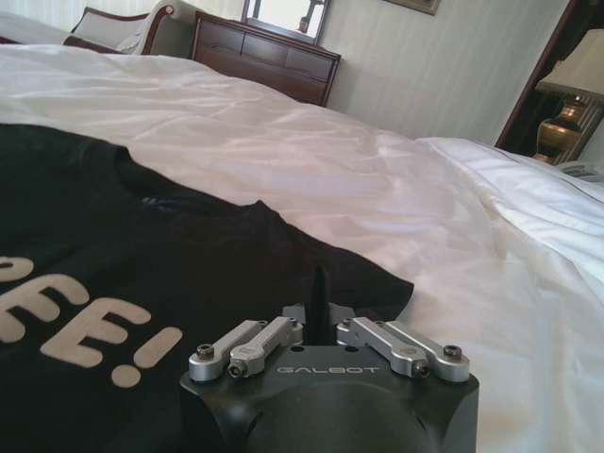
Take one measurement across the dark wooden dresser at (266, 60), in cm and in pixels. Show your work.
Physical span: about 108.8 cm
Edges: (194, 38), (332, 81)
Span in the image = sqrt((332 - 194)^2 + (81 - 38)^2) = 145 px
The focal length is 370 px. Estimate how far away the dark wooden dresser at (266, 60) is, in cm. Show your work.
Distance from the camera = focal length * physical span / span in the image = 370 * 108.8 / 145 = 277.6 cm
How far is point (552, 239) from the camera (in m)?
0.578
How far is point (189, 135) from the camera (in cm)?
55.6
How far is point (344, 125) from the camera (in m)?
1.116
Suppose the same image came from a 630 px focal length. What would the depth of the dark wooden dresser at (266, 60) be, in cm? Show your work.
Distance from the camera = focal length * physical span / span in the image = 630 * 108.8 / 145 = 472.7 cm
